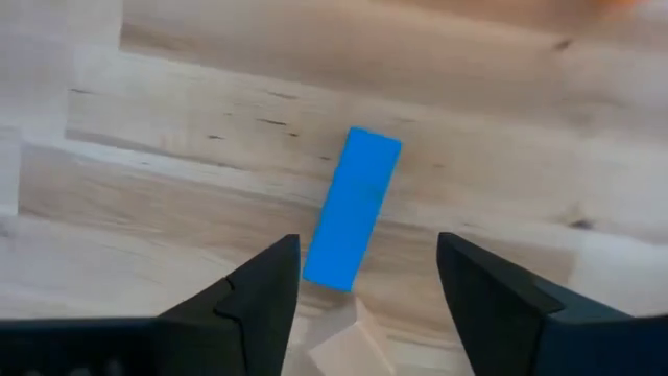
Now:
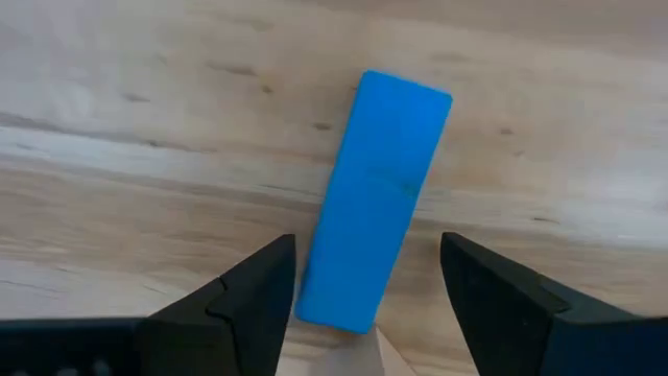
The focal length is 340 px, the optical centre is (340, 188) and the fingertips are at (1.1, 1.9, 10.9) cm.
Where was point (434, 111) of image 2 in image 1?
[391, 151]
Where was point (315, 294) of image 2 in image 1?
[315, 265]
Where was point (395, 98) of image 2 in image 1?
[367, 143]
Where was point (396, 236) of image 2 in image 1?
[367, 230]
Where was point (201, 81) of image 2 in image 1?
[253, 129]
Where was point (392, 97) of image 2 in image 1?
[366, 142]
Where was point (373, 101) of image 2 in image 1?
[354, 144]
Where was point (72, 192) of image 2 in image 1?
[169, 193]
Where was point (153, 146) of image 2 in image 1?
[221, 166]
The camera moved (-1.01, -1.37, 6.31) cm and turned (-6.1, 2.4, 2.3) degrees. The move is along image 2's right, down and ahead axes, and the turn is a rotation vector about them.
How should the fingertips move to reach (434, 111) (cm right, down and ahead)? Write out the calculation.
Match in image 1: (391, 151)
Lens distortion: small
Without the rotation = (391, 151) rotated by (6.1, -2.4, -2.3) degrees = (375, 112)
Disparity in x = 375 - 434 = -59 px
Pixels from centre = 375 - 340 = 35 px
Depth = (focal length * move right - pixels from centre * move ahead) / disparity = (340 * (-1.01) - 35 * 6.31) / (-59) = (-343.4 - 220.85) / (-59) = -564.25 / (-59) = 9.6 cm
Right of the camera = (x - centre x) * depth / focal length = (434 - 340) * 9.6 / 340 = 2.7 cm
Down from the camera = (y - centre y) * depth / focal length = (111 - 188) * 9.6 / 340 = -2.2 cm
From the fingertips = (right, down, depth) - fingertips = (2.7, -2.2, 9.6) - (1.1, 1.9, 10.9) = (1.6, -4.1, -1.3) cm
Between the fingers? no
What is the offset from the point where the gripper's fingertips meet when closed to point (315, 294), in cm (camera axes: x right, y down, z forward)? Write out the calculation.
Match in image 1: (315, 265)
Lens distortion: small
Without the rotation = (315, 265) rotated by (6.1, -2.4, -2.3) degrees = (304, 229)
Disparity in y = 229 - 294 = -65 px
Pixels from centre = 229 - 188 = 41 px
Depth = (focal length * move down - pixels from centre * move ahead) / disparity = (340 * (-1.37) - 41 * 6.31) / (-65) = (-465.8 - 258.71) / (-65) = -724.51 / (-65) = 11.1 cm
Right of the camera = (x - centre x) * depth / focal length = (315 - 340) * 11.1 / 340 = -0.8 cm
Down from the camera = (y - centre y) * depth / focal length = (294 - 188) * 11.1 / 340 = 3.5 cm
From the fingertips = (right, down, depth) - fingertips = (-0.8, 3.5, 11.1) - (1.1, 1.9, 10.9) = (-1.9, 1.6, 0.2) cm
Between the fingers? maybe
